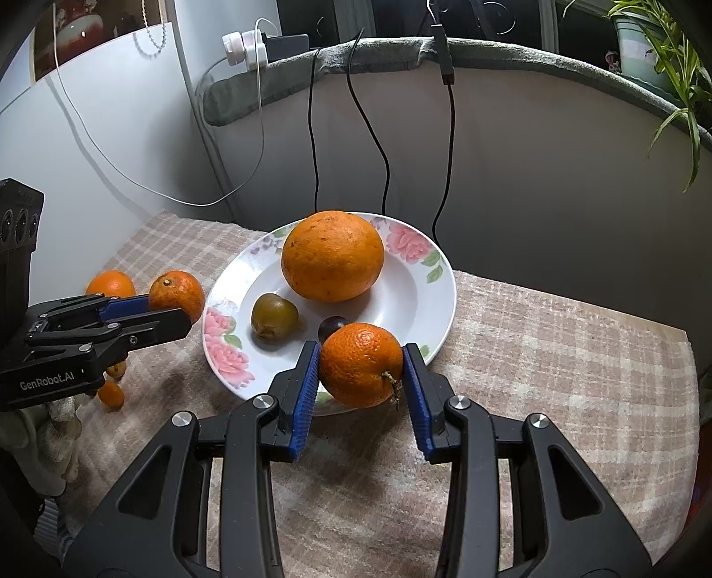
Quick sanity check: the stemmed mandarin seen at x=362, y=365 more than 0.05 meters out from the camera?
Yes
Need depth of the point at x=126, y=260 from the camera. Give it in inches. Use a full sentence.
Looking through the camera, the point at x=126, y=260 is about 12.8 inches away.
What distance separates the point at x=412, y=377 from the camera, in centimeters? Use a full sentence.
The camera sees the point at x=412, y=377 at a depth of 9.3 centimeters.
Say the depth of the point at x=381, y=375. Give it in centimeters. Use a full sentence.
In camera coordinates, the point at x=381, y=375 has a depth of 10.0 centimeters.
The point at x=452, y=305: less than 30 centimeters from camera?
Yes
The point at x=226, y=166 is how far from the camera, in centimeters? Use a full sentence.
The point at x=226, y=166 has a depth from the camera of 48.4 centimeters.
